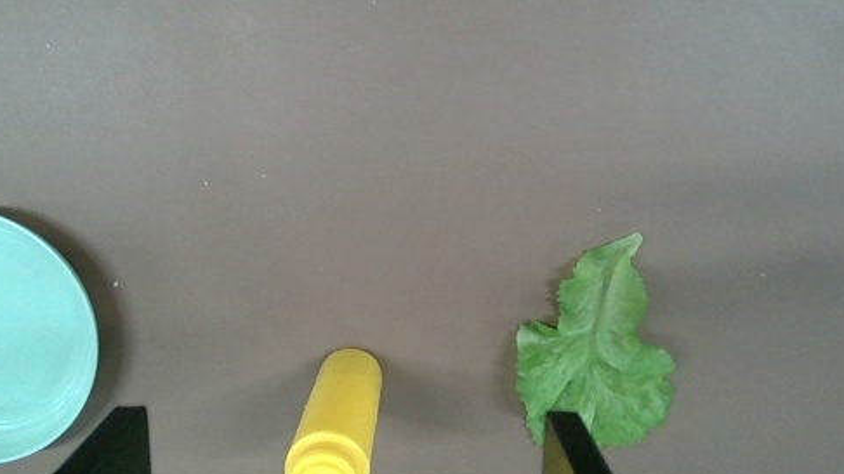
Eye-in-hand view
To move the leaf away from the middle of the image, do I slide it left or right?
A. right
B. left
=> A. right
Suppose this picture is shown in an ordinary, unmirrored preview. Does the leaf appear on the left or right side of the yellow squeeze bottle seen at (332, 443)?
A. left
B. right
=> B. right
